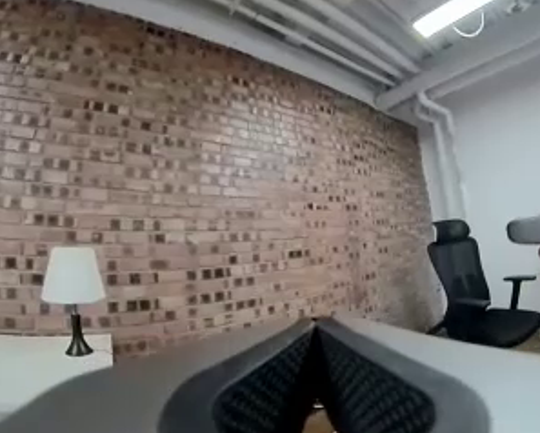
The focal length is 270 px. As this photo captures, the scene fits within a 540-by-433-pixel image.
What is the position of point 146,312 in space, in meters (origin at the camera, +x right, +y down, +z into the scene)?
(-0.535, 0.419, 1.135)

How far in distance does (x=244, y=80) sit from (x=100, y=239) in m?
1.173

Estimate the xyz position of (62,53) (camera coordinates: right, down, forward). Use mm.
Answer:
(-987, -715, 984)

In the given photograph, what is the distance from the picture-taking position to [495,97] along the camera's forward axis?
1913mm

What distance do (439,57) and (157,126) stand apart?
104.51 inches

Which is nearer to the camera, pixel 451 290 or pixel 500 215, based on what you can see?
pixel 451 290

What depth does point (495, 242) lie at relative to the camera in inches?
80.41

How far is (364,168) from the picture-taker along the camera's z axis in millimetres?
2076

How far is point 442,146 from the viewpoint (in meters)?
2.282

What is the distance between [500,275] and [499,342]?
1.332 meters

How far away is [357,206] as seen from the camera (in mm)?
1966

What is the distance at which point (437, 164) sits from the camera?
2.551 meters

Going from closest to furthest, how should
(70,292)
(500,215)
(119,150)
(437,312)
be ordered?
(70,292)
(119,150)
(500,215)
(437,312)

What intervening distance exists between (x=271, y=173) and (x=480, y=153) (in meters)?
2.069

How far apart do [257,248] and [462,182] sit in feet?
6.399

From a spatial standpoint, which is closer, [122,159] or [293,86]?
[122,159]

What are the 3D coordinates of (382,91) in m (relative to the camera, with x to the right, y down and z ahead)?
(1.063, -1.175, 2.279)

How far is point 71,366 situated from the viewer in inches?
27.17

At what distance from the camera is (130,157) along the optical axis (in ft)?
3.801

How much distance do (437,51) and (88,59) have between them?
2924 mm

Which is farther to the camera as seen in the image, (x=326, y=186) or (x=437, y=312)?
(x=437, y=312)

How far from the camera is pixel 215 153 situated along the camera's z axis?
1.397m

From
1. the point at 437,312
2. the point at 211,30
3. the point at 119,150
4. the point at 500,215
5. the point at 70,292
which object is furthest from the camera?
the point at 437,312
